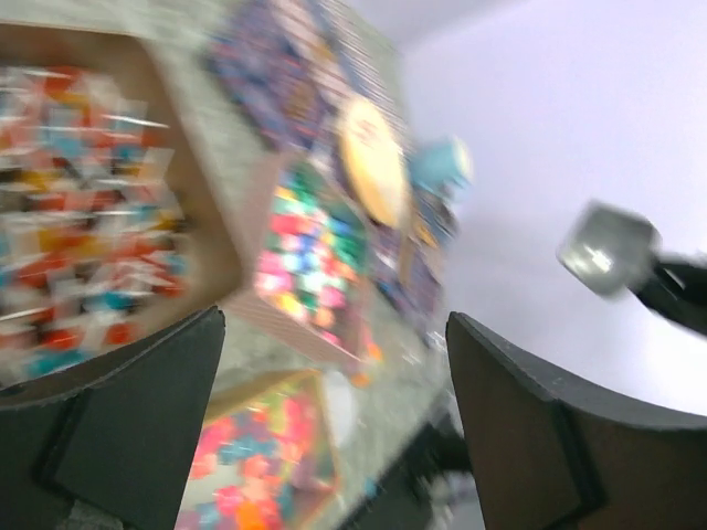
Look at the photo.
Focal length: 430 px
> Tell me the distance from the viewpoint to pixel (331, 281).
It's 497 millimetres away.
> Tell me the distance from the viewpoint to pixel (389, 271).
It's 673 millimetres away.
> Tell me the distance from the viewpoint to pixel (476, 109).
It's 882 millimetres away.
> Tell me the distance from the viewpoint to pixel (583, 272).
It's 400 millimetres away.
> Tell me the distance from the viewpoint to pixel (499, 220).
It's 886 millimetres away.
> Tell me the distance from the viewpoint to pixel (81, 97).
It's 280 millimetres away.
